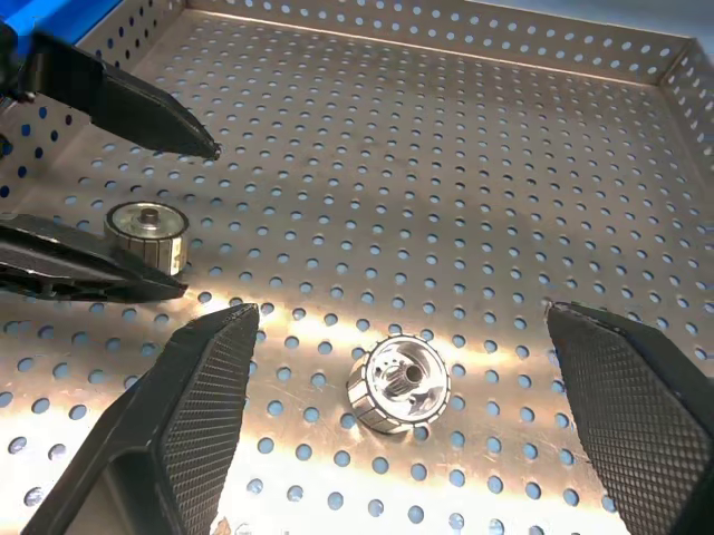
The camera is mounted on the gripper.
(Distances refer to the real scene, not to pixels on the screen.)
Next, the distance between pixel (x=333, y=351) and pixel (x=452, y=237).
4.1 in
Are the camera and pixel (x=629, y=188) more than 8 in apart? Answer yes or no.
yes
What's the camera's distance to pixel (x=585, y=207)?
11.6 in
